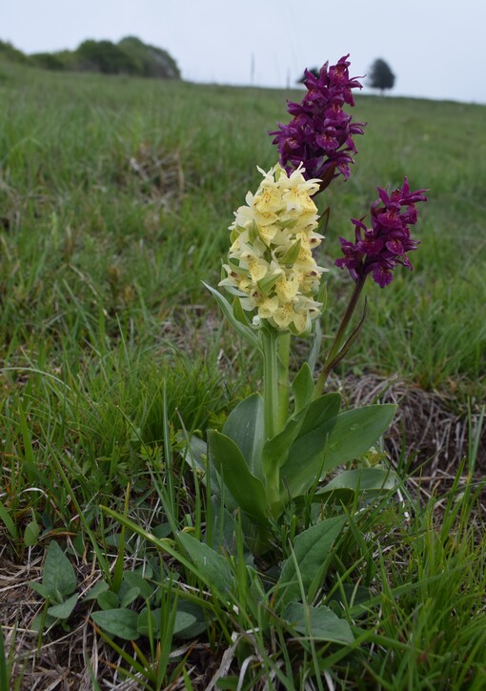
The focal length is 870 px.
Width across the orchid stem at (339,336), please. Report lengths in inches. Reply in plain English.
To fit around the orchid stem at (339,336), the fingers should spread 0.2 inches.
distance from camera to the green leaf of orchid at (334,444) (inches)? Reply in plain English.
The green leaf of orchid at (334,444) is at a depth of 17.7 inches.
